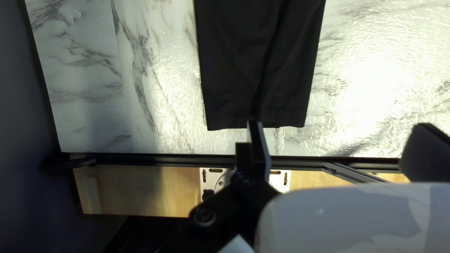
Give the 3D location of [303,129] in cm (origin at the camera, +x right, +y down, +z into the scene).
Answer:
(14.7, -0.7, 48.5)

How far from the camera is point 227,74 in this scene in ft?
1.501

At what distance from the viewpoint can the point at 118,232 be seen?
83.7 cm

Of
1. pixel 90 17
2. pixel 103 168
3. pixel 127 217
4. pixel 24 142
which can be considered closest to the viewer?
pixel 90 17

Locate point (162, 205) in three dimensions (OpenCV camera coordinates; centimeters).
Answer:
(-14.2, 16.0, 57.9)

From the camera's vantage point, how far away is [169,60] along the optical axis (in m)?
0.462

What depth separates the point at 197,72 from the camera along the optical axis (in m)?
0.465

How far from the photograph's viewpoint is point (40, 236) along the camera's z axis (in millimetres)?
532

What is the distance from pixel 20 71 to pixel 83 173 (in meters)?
0.233

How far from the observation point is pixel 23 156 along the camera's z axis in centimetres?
48.9

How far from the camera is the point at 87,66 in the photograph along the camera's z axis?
47.8cm

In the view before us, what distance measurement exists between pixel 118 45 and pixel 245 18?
0.229m

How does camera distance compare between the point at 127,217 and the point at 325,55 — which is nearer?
the point at 325,55

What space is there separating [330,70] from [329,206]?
1.374 ft

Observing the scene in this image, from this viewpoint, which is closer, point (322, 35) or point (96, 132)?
point (322, 35)

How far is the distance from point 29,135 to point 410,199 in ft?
1.996

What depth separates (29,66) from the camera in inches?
19.19
